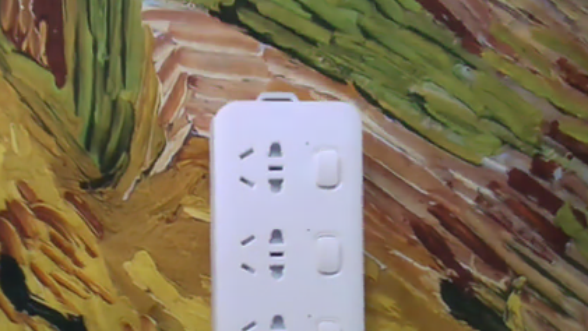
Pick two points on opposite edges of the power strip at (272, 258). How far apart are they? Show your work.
Physical span ≈ 7.3 cm
Edges: (211, 259), (362, 257)
Span in the image = √((362 − 211)² + (259 − 257)²) = 151 px
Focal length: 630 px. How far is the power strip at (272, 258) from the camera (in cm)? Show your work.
Depth = focal length × physical span / span in the image = 630 × 7.3 / 151 = 30.5 cm
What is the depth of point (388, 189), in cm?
33.6
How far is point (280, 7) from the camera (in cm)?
32.9
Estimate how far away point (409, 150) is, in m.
0.337
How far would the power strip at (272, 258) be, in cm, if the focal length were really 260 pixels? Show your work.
Depth = focal length × physical span / span in the image = 260 × 7.3 / 151 = 12.6 cm
